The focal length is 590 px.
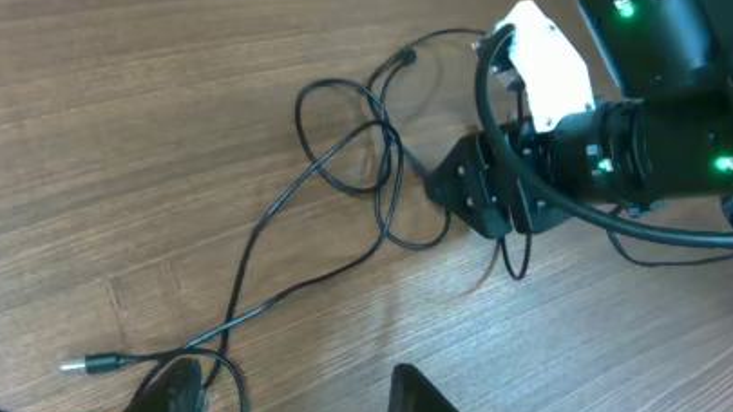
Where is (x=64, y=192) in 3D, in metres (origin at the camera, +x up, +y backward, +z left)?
(0.008, -0.333, 0.180)

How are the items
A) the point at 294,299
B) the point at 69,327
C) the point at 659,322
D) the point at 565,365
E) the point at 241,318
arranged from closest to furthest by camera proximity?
1. the point at 69,327
2. the point at 241,318
3. the point at 294,299
4. the point at 565,365
5. the point at 659,322

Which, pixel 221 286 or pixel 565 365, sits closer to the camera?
pixel 221 286

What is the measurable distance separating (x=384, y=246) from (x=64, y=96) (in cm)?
23.7

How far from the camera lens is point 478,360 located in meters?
0.425

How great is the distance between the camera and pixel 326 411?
361 millimetres

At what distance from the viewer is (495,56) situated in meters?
0.358

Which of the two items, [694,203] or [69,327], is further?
[694,203]

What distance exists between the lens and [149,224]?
0.350 meters

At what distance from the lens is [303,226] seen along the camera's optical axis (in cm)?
39.9

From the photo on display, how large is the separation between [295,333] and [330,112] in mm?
169

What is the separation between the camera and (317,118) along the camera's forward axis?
0.436 metres

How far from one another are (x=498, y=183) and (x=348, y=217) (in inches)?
4.32

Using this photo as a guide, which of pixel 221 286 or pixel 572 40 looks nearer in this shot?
pixel 221 286

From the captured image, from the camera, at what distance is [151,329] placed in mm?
329

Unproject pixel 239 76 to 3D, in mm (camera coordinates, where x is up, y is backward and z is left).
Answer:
(94, -418, 93)

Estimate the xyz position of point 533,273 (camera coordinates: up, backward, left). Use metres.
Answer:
(-0.053, -0.478, -0.128)

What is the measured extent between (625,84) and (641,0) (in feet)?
0.134

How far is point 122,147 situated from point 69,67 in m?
0.065

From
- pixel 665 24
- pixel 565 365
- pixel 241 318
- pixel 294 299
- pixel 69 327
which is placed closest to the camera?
pixel 665 24

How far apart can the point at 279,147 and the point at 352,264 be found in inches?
3.81

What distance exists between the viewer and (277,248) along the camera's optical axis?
384 millimetres

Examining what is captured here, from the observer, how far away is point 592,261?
1.681ft
